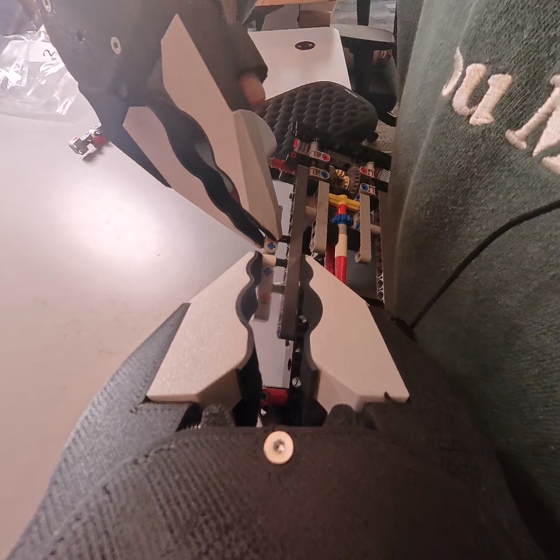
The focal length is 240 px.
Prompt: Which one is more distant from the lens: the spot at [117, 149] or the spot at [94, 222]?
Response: The spot at [117, 149]

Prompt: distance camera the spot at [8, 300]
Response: 8.6 inches

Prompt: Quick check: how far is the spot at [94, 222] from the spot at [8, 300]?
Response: 4.0 inches

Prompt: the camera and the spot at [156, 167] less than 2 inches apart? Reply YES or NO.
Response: NO

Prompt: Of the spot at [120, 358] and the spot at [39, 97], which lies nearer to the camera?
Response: The spot at [120, 358]

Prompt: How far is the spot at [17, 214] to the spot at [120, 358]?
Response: 8.9 inches

